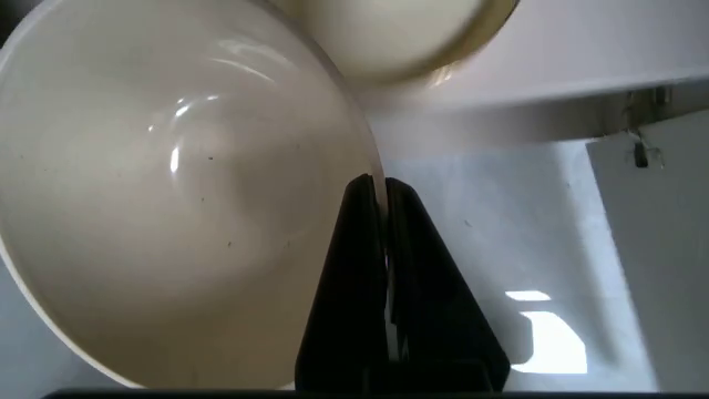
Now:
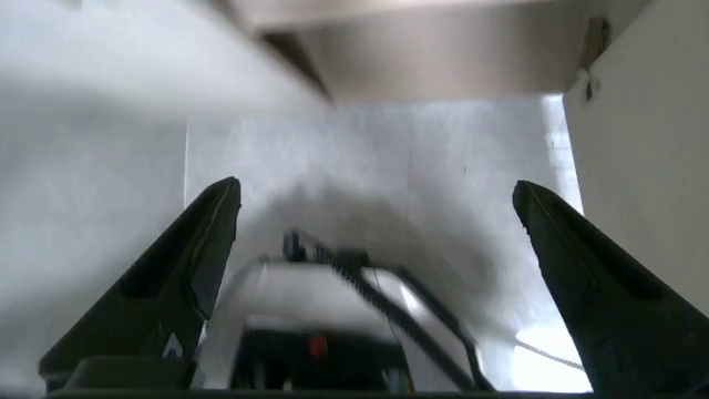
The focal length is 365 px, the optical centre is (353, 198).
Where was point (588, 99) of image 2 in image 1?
[632, 162]
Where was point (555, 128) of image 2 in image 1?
[567, 167]
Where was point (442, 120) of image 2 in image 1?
[432, 167]
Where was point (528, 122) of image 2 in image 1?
[535, 162]
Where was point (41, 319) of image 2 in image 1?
out of view
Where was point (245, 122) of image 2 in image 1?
hidden
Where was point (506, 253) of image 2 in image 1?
[525, 317]
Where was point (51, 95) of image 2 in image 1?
out of view
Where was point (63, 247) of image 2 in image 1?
out of view
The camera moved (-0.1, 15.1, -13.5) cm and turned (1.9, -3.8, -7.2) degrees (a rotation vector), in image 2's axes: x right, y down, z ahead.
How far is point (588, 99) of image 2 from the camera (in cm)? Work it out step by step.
Same point in image 1: (632, 162)
Lens distortion: small
Corrected for the turn = (632, 162) rotated by (-1.9, 3.8, 7.2) degrees = (674, 211)
Disparity in y = 211 - 99 = 112 px
Pixels from centre = 211 - 198 = 13 px
Depth = (focal length · move down - pixels from centre · move ahead) / disparity = (365 · 15.1 - 13 · (-13.5)) / 112 = (5511.5 - (-175.5)) / 112 = 5687 / 112 = 50.8 cm
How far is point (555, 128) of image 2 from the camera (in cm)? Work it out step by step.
Same point in image 1: (567, 167)
Lens distortion: small
Corrected for the turn = (567, 167) rotated by (-1.9, 3.8, 7.2) degrees = (602, 208)
Disparity in y = 208 - 128 = 80 px
Pixels from centre = 208 - 198 = 10 px
Depth = (focal length · move down - pixels from centre · move ahead) / disparity = (365 · 15.1 - 10 · (-13.5)) / 80 = (5511.5 - (-135)) / 80 = 5646.5 / 80 = 70.6 cm
